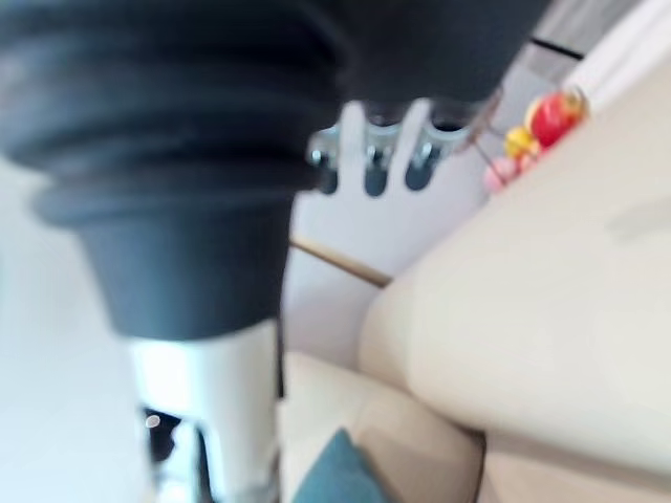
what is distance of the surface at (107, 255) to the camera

About 7.8 cm.

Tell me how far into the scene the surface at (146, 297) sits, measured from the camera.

About 8.4 cm.

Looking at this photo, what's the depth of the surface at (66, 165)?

About 5.8 cm.

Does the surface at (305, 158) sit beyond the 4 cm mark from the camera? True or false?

True.

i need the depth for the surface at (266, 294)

About 9.7 cm.

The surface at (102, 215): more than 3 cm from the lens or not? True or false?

True.

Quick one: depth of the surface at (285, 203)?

About 8.6 cm.

